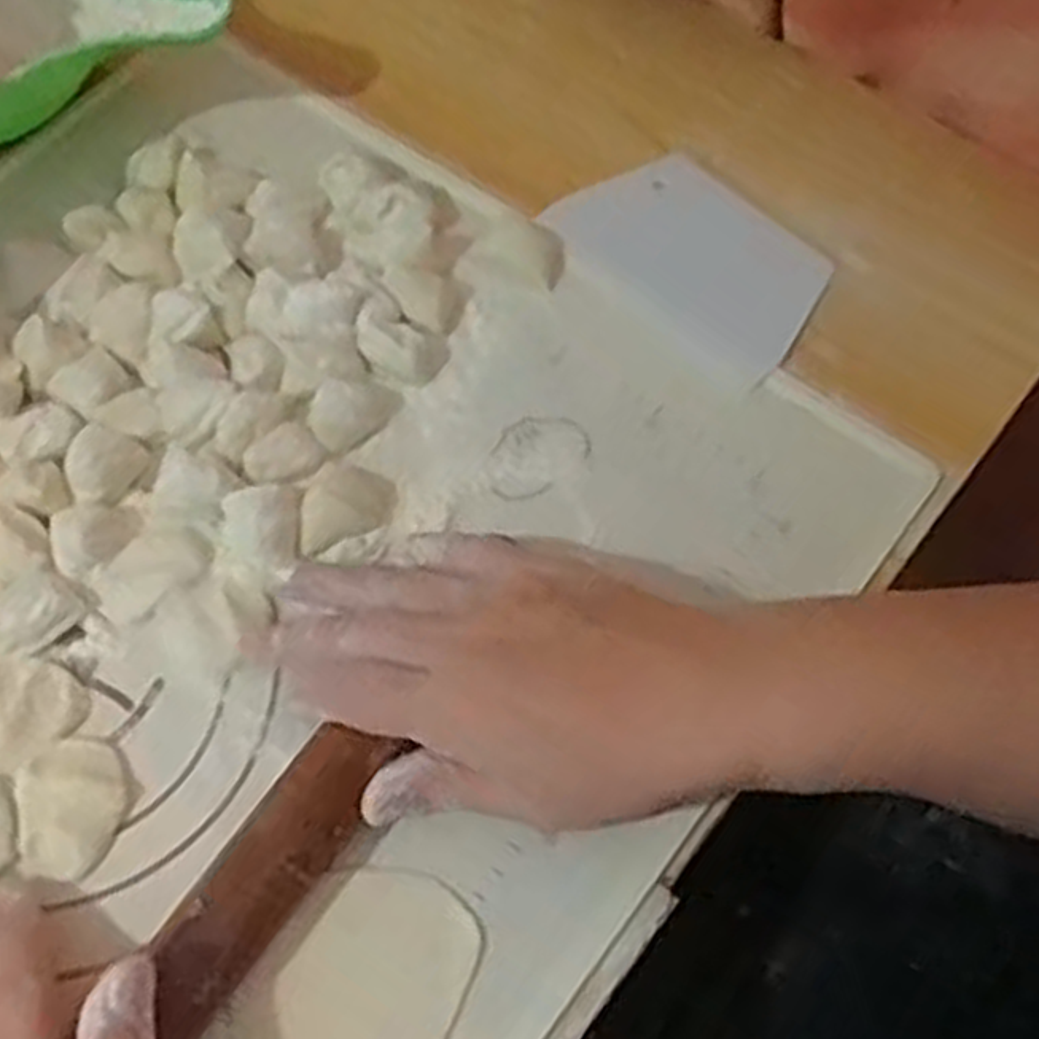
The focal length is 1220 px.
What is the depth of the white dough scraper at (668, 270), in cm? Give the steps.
Opposite edges: (566, 197), (787, 358)
True size ≈ 11.7 cm
Apparent size = √((787 − 566)² + (358 − 197)²) = 273 px
Distance = focal length × true size / apparent size = 1220 × 11.7 / 273 = 52.3 cm
